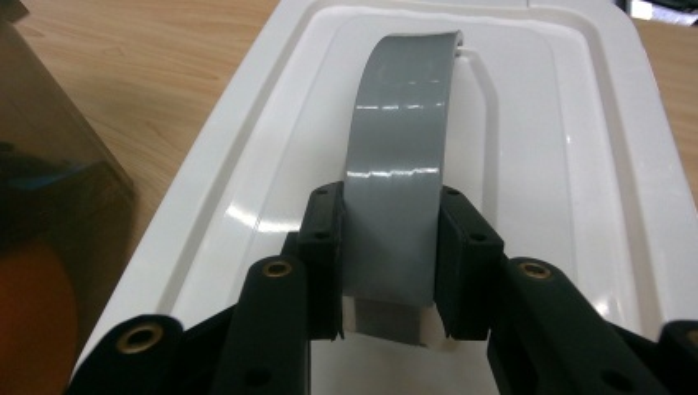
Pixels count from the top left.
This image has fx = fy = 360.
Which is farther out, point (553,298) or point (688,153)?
point (688,153)
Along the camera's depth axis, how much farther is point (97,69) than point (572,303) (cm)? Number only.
22.5
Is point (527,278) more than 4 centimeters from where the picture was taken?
yes
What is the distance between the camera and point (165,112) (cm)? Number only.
26.2
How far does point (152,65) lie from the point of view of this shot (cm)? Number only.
28.9
